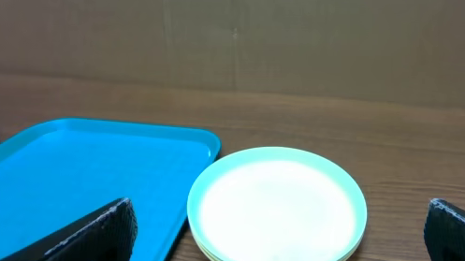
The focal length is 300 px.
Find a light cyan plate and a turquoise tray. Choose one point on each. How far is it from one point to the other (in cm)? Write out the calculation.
Light cyan plate: at (249, 160), depth: about 39.0 cm
Turquoise tray: at (74, 164), depth: about 40.1 cm
Offset in the image plane: about 23.5 cm
Depth offset = 40.1 - 39.0 = 1.1 cm
Distance = sqrt(offset in the image plane^2 + depth offset^2) = sqrt(23.5^2 + 1.1^2) = 23.5 cm
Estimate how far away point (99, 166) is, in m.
0.40
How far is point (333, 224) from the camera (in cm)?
31.5
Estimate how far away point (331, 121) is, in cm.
54.1
